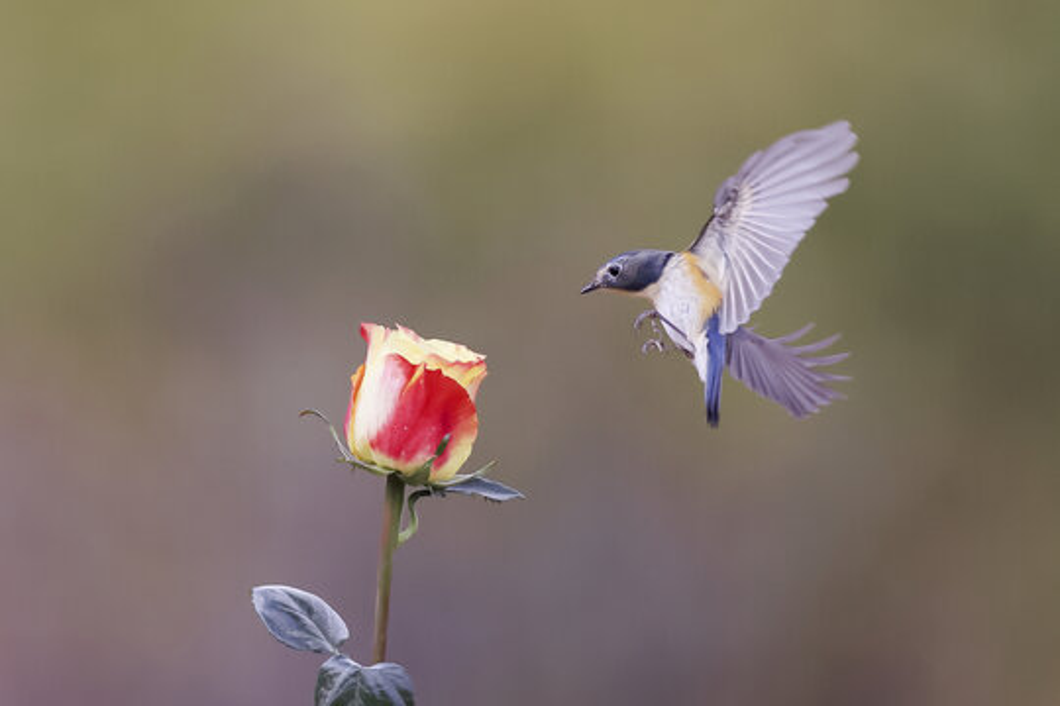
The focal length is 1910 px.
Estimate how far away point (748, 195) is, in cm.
77.8
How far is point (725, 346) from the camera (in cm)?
80.6
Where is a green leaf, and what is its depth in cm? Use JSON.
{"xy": [299, 618], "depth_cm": 63.3}
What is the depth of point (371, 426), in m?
0.649
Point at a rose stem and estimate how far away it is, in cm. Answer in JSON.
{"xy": [387, 563], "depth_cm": 60.9}
